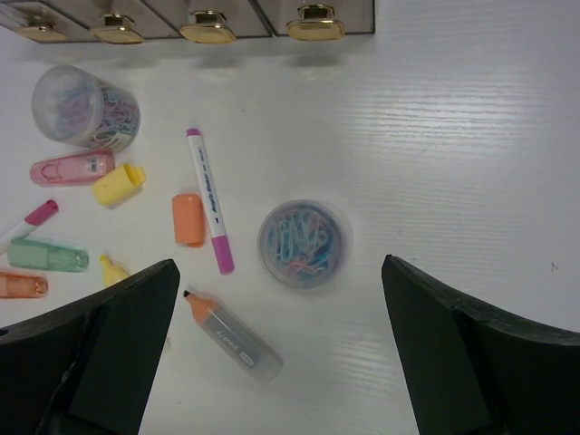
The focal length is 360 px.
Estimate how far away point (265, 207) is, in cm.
28.8
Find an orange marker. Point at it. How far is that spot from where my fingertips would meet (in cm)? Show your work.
Where the fingertips would meet: pixel (279, 266), depth ≈ 14.9 cm
Orange marker: pixel (240, 343), depth ≈ 28.6 cm
Ahead = object depth − fingertip depth = 28.6 − 14.9 = 13.7 cm
Right of the fingertips ≈ -3.6 cm
Down from the fingertips ≈ 8.0 cm
Straight-line distance = √(ahead² + right² + down²) = √(13.7² + (-3.6)² + 8.0²) = 16.3 cm
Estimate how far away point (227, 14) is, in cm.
25.1
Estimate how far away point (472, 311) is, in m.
0.087
